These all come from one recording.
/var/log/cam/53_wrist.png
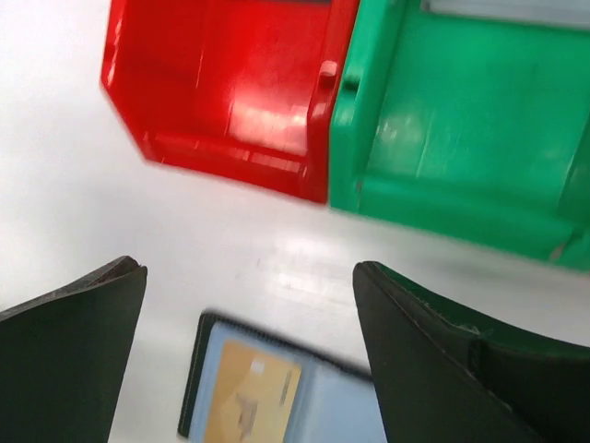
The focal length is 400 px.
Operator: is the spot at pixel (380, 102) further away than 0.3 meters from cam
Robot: no
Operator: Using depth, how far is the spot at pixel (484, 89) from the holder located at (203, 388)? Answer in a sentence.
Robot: The 3D distance between the spot at pixel (484, 89) and the holder located at (203, 388) comes to 0.25 meters.
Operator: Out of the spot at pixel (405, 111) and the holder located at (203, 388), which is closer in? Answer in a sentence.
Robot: Comparing how far the spot at pixel (405, 111) and the holder located at (203, 388) are from the camera, the nearer is the spot at pixel (405, 111).
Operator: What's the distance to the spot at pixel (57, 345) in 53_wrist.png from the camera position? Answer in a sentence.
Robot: The spot at pixel (57, 345) in 53_wrist.png is at a depth of 0.08 meters.
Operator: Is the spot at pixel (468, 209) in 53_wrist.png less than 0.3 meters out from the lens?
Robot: yes
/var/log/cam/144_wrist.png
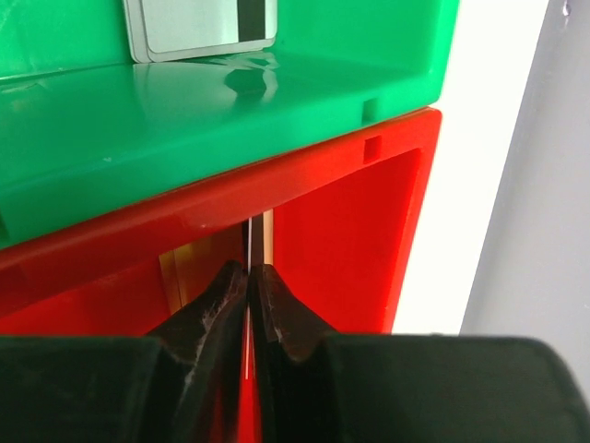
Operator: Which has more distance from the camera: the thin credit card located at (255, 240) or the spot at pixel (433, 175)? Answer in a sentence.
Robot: Of the spot at pixel (433, 175) and the thin credit card located at (255, 240), the one with the larger depth is the spot at pixel (433, 175).
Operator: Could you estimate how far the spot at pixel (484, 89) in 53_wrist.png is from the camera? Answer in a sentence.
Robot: From where the picture was taken, the spot at pixel (484, 89) in 53_wrist.png is about 0.22 meters away.
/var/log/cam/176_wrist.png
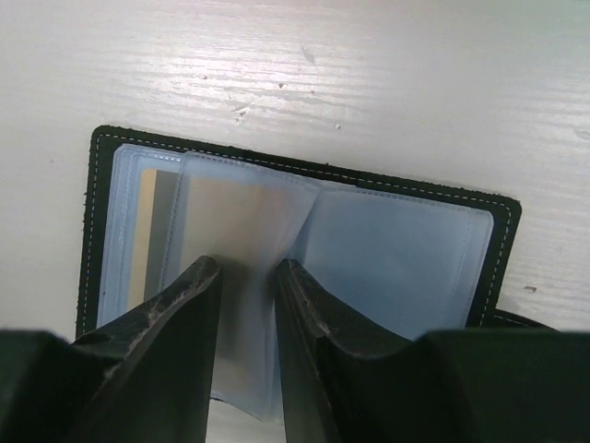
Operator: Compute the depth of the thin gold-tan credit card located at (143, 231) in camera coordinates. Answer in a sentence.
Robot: The distance between the lens and the thin gold-tan credit card located at (143, 231) is 0.15 meters.
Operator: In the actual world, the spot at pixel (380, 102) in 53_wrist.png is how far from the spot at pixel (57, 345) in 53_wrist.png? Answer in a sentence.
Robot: The spot at pixel (57, 345) in 53_wrist.png lies at a distance from the spot at pixel (380, 102) in 53_wrist.png of about 0.20 meters.
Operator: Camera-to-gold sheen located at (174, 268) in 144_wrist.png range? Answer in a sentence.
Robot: The distance from the camera to the gold sheen located at (174, 268) in 144_wrist.png is 0.17 meters.
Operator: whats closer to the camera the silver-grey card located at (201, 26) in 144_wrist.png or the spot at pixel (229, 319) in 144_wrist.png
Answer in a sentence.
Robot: The nearer to the camera, of the silver-grey card located at (201, 26) in 144_wrist.png and the spot at pixel (229, 319) in 144_wrist.png, is the spot at pixel (229, 319) in 144_wrist.png.
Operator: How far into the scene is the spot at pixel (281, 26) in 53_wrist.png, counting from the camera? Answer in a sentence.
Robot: The distance from the camera to the spot at pixel (281, 26) in 53_wrist.png is 0.24 meters.
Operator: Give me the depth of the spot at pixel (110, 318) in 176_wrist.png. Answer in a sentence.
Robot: The depth of the spot at pixel (110, 318) in 176_wrist.png is 0.16 meters.
